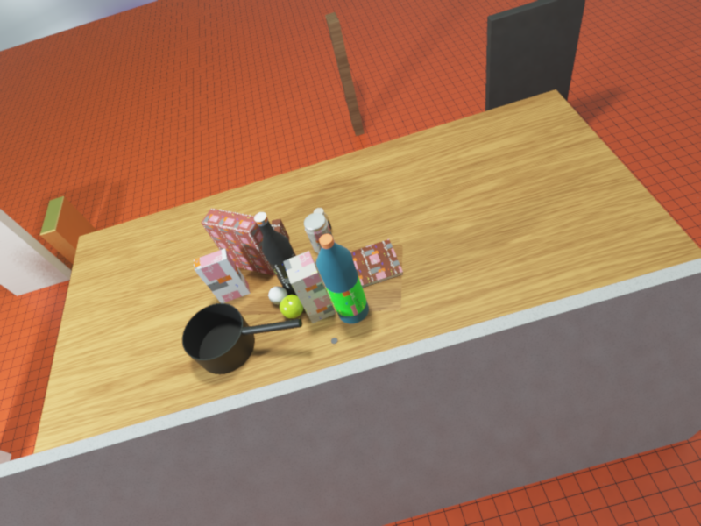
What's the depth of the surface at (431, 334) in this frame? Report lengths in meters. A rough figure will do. 1.2 m
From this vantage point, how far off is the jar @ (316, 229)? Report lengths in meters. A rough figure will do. 1.4 m
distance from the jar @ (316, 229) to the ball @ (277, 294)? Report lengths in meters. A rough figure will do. 0.2 m
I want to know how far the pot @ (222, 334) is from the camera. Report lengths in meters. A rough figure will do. 1.3 m
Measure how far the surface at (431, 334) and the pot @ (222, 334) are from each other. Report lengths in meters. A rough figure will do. 0.6 m
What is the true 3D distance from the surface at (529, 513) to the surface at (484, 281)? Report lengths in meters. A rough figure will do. 0.8 m
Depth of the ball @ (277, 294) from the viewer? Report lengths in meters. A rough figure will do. 1.3 m
